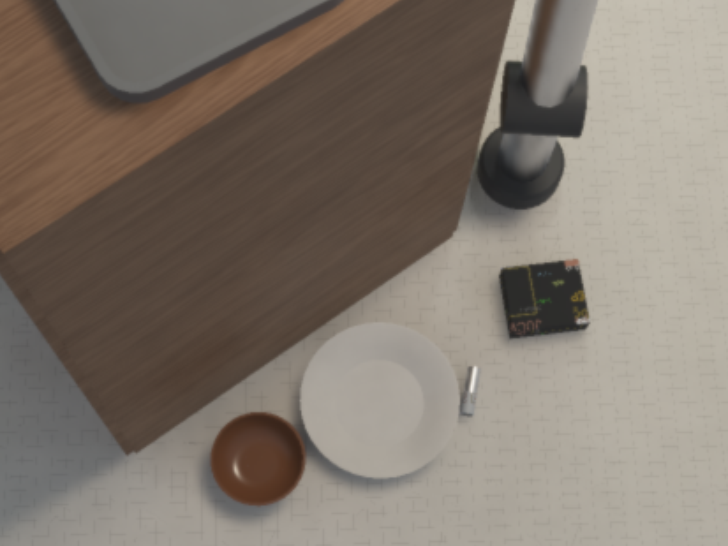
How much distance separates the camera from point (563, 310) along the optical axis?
147.1 centimetres

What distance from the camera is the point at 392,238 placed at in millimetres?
1376

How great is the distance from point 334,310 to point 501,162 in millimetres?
238

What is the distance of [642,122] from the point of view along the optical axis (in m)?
1.572

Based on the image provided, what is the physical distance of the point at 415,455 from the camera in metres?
1.433

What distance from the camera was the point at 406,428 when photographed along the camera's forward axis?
4.764ft

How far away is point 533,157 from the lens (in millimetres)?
1445

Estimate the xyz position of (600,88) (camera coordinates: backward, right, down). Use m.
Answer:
(-1.584, 0.263, -0.205)

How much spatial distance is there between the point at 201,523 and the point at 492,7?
2.120 feet

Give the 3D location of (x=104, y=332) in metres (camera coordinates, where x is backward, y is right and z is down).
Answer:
(-1.078, -0.198, 0.045)

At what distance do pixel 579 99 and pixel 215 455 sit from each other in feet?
1.644

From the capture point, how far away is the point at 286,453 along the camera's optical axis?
143.9cm

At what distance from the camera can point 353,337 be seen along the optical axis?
146.7 cm
